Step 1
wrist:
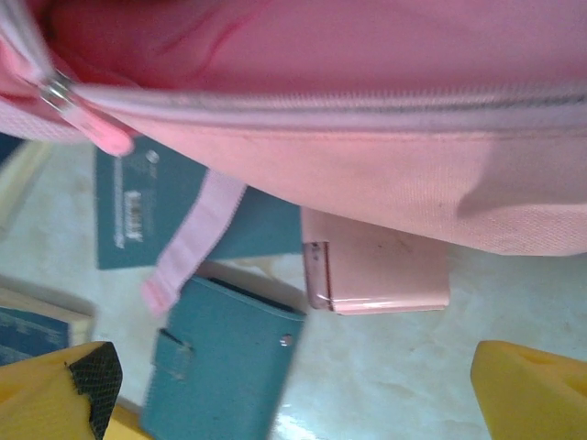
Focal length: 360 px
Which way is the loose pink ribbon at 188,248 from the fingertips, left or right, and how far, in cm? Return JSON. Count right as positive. {"right_cm": -6.2}
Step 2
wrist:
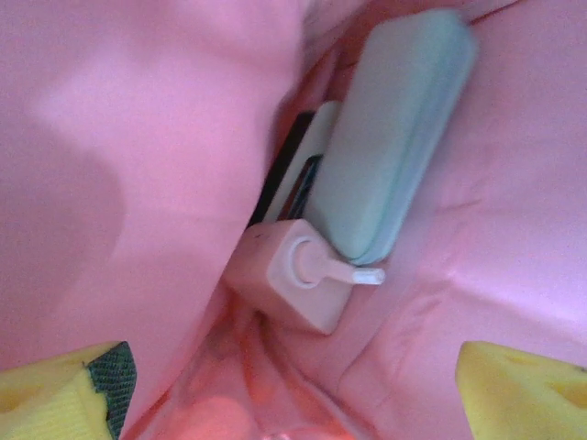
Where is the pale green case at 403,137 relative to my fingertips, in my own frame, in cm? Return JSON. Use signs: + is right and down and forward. {"right_cm": 6.1, "down_cm": -2.9, "forward_cm": 13.1}
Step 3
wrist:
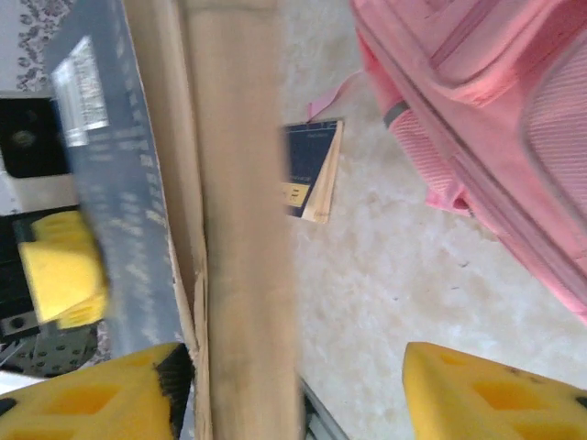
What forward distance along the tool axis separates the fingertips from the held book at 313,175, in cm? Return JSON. {"estimate_cm": 37.9}
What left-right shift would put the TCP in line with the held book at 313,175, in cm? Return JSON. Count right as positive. {"right_cm": 2.6}
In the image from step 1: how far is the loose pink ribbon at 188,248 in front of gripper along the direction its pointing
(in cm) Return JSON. {"estimate_cm": 11.6}
